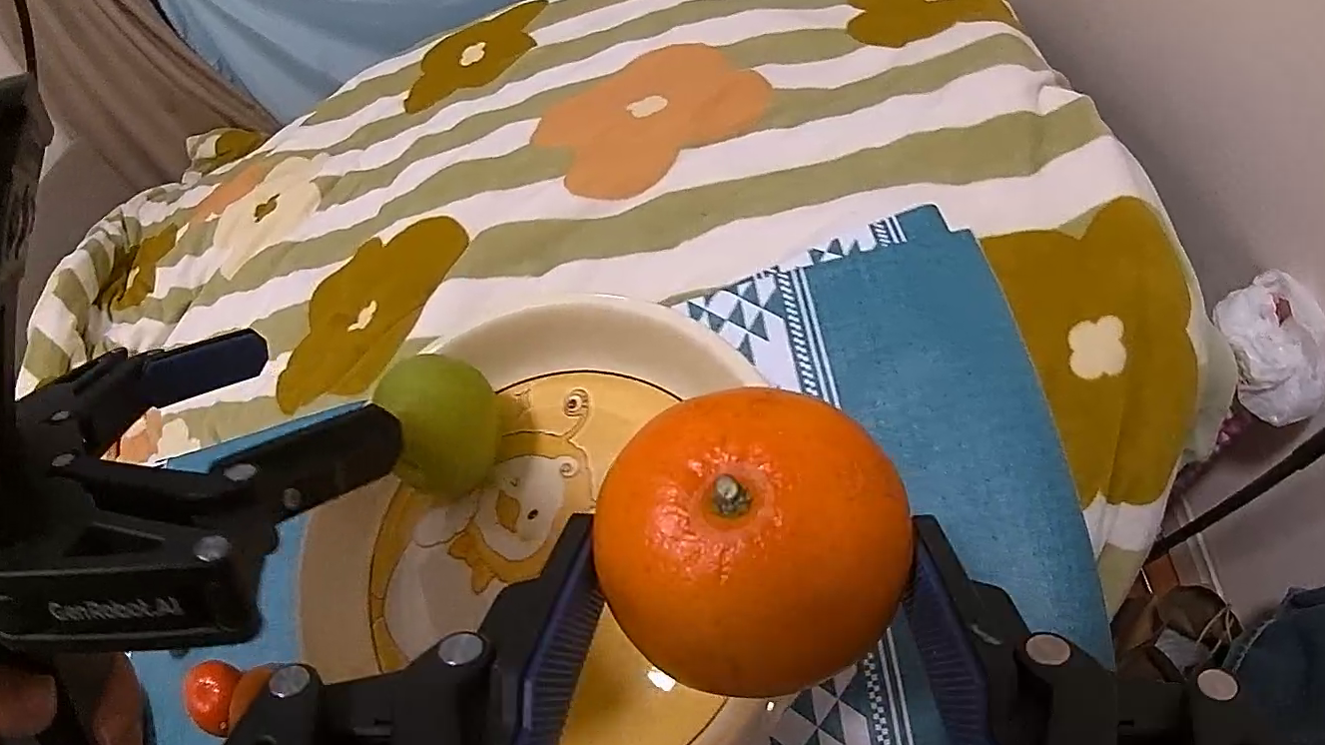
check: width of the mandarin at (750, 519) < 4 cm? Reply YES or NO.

NO

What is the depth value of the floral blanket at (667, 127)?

About 64.3 cm.

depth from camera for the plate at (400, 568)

Its depth is about 20.9 cm.

